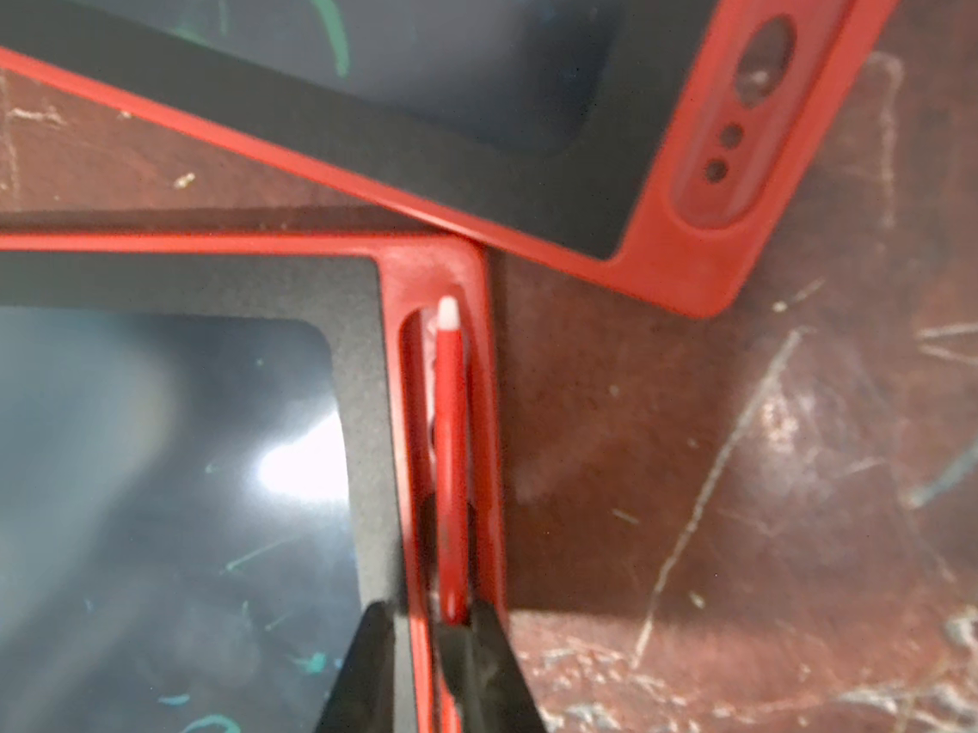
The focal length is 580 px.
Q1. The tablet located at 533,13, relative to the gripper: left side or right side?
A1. Confirmed: right.

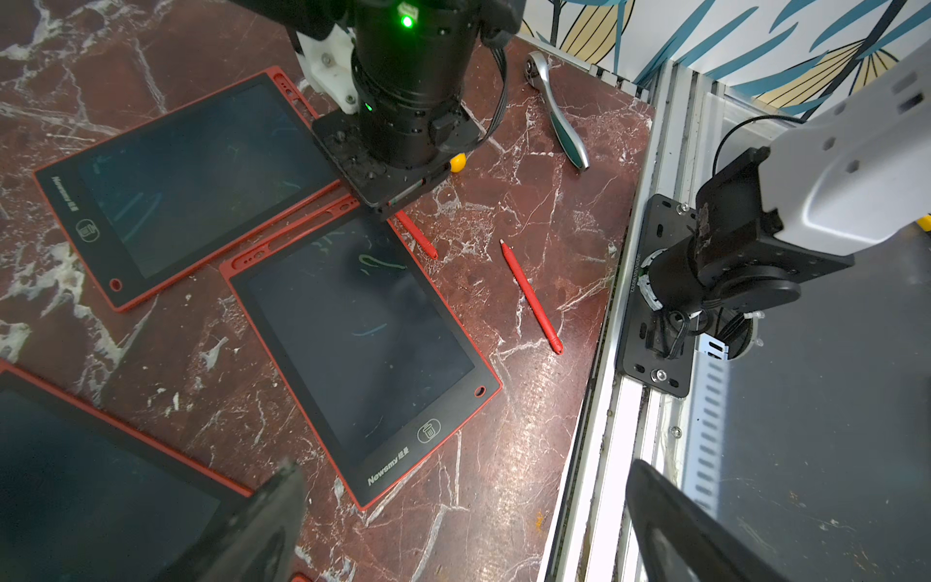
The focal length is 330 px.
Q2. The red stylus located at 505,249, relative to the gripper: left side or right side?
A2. Confirmed: right.

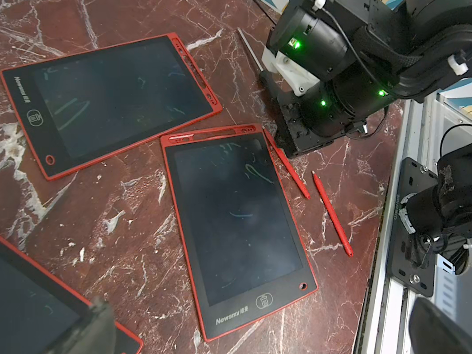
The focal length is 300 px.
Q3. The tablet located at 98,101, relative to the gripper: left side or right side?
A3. Confirmed: left.

